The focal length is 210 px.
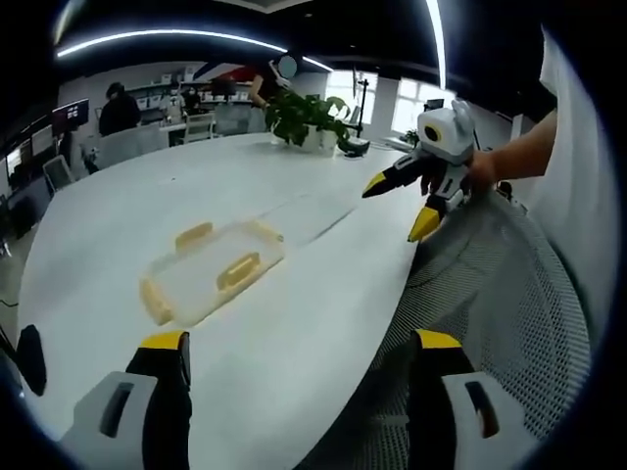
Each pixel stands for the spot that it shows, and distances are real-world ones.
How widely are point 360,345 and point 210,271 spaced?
19.1 centimetres

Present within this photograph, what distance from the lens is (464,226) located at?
270mm

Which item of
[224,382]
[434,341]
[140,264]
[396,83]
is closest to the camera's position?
[434,341]

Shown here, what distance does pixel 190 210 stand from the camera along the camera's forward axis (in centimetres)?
34.9

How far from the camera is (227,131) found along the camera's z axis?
2.502 m

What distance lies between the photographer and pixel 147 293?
183mm

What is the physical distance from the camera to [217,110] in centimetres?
234.3

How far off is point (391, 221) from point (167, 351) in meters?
0.429

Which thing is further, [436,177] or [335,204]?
[335,204]

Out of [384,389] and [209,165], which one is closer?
[384,389]

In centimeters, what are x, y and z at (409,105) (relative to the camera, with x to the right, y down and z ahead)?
(264.2, -347.9, 419.5)

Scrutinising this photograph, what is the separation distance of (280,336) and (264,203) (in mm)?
283

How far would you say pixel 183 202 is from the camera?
1.218 ft

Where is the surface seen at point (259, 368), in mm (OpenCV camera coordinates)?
(-44, 113, 149)

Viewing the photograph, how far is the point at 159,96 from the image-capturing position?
2557mm

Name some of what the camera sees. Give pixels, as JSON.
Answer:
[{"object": "clear food container", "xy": [211, 273]}, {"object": "white table", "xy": [118, 211]}]

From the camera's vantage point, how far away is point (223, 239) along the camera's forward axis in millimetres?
290

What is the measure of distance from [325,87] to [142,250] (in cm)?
655.3
